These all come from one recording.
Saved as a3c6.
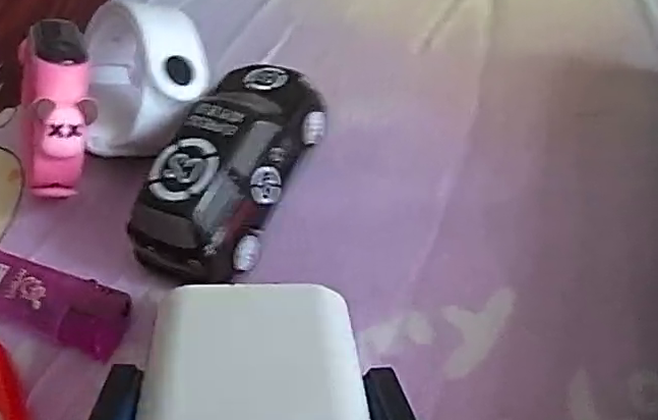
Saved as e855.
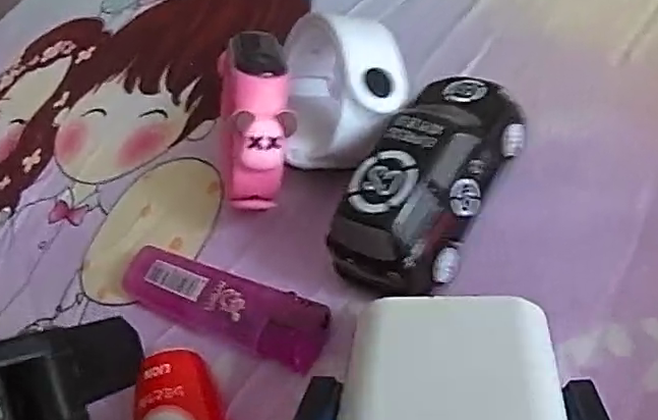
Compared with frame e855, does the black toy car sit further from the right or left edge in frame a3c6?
Right
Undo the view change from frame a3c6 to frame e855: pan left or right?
Right
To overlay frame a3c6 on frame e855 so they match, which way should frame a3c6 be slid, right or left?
Right
